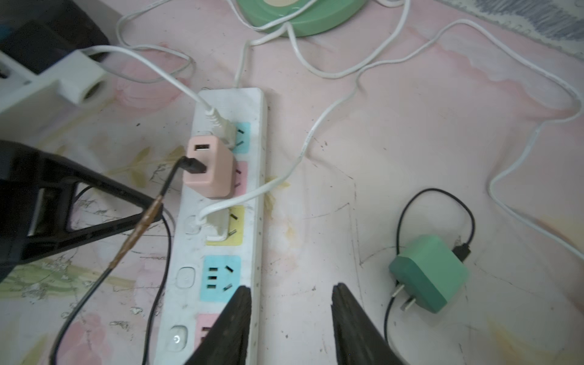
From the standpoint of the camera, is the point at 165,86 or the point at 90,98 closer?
the point at 90,98

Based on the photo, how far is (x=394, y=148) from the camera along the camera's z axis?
0.23 m

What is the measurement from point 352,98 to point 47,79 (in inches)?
10.93

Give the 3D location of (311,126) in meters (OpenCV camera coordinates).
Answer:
(0.026, -0.061, 0.247)

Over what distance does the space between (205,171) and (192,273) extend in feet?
0.29

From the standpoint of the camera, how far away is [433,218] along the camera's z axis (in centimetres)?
20.6

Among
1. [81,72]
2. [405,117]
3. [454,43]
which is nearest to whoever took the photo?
[81,72]

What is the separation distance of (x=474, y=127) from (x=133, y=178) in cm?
39.8

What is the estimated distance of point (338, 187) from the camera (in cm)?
22.2

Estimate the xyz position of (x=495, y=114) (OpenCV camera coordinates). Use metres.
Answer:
(0.239, -0.071, 0.236)

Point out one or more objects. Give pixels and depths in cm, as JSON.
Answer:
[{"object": "green adapter", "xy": [430, 273], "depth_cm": 16.5}]

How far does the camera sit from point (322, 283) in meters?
0.20

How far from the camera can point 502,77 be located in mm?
250

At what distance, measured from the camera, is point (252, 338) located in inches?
6.83

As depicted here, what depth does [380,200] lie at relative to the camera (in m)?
0.21

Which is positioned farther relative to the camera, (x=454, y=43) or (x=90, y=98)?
(x=454, y=43)

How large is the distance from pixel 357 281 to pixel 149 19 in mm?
450

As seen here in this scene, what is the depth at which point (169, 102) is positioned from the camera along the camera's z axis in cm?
26.9
